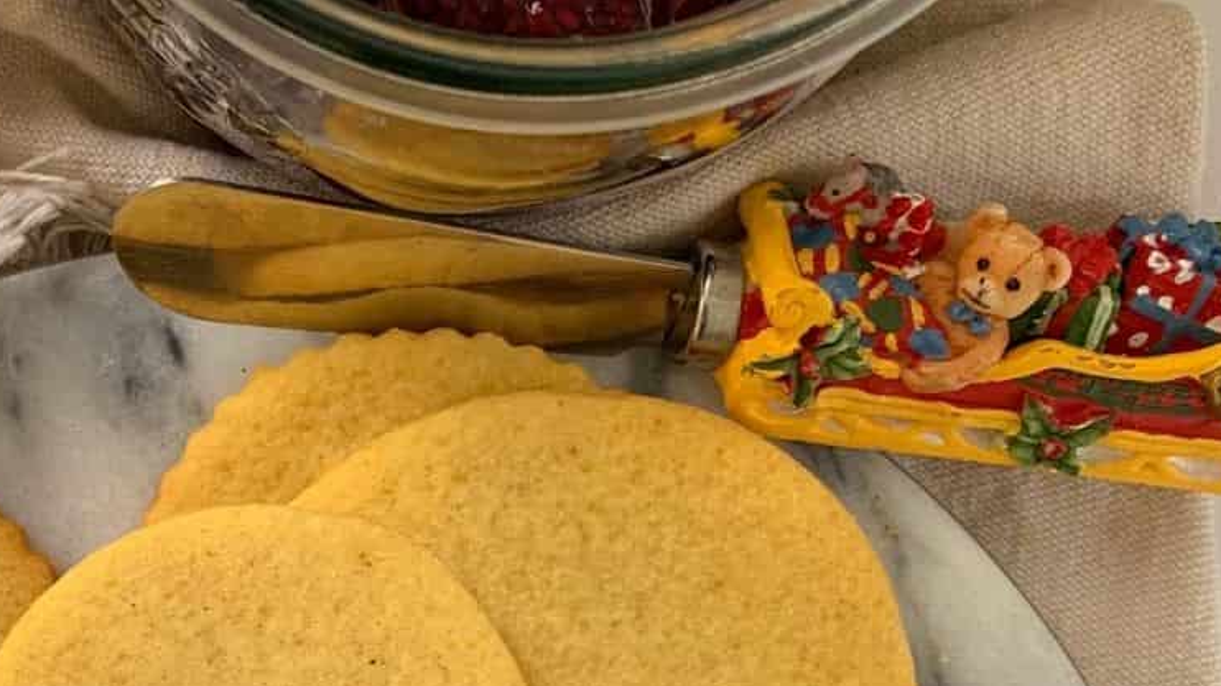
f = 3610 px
[request] Tell me the distance from the camera to the teddy bear figurine at <978, 296>. Report lengths in mm. Format: JSON
[reply] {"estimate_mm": 379}
[request] Could you estimate how far the spot at pixel <262, 259> is from the camera (mm)? Format: JSON
[reply] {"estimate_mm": 388}
[request] Estimate how far from the lens the spot at pixel <733, 627> is. Report lengths in mm. Format: JSON
[reply] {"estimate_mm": 383}
[request] Estimate how far from the lens the spot at pixel <359, 227> is. Report lengths in mm. Format: JSON
[reply] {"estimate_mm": 383}
[request] Depth of the spot at pixel <71, 143> from the viewer (mm)? Format: JSON
[reply] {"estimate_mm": 395}
[request] What distance is there between the teddy bear figurine at <978, 296> and the spot at pixel <359, 227> (mm)? Format: JSON
[reply] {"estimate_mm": 66}
